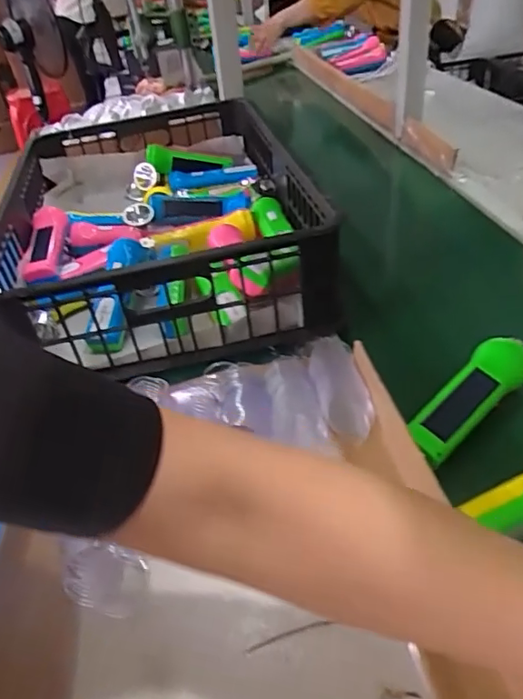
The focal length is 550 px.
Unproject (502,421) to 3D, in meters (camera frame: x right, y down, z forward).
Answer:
(0.259, 0.077, 0.591)

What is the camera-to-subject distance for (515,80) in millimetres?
1773

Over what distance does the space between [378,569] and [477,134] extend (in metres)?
1.245

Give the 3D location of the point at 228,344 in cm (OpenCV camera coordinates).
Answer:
(-3.7, -0.5, 60.8)

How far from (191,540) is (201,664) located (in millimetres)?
173

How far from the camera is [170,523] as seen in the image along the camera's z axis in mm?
245

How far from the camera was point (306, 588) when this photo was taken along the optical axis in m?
0.248

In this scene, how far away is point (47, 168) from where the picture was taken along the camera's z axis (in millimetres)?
891

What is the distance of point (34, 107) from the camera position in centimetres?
212.5

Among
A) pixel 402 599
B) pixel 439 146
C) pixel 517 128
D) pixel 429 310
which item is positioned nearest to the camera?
pixel 402 599

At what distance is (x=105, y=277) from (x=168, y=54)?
3.217 ft

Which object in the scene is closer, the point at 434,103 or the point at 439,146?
the point at 439,146

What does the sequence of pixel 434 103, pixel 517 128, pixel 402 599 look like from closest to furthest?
pixel 402 599 < pixel 517 128 < pixel 434 103

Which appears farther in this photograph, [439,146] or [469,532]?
[439,146]

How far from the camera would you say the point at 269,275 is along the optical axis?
22.48 inches

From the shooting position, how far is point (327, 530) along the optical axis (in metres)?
0.244

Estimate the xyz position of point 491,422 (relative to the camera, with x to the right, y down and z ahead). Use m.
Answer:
(0.249, 0.079, 0.596)

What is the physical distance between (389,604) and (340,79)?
1353mm

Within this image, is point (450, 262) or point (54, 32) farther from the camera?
point (54, 32)

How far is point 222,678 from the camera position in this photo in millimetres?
356

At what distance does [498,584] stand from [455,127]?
1258 mm

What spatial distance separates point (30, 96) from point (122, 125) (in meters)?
1.503

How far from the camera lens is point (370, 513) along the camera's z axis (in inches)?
9.62
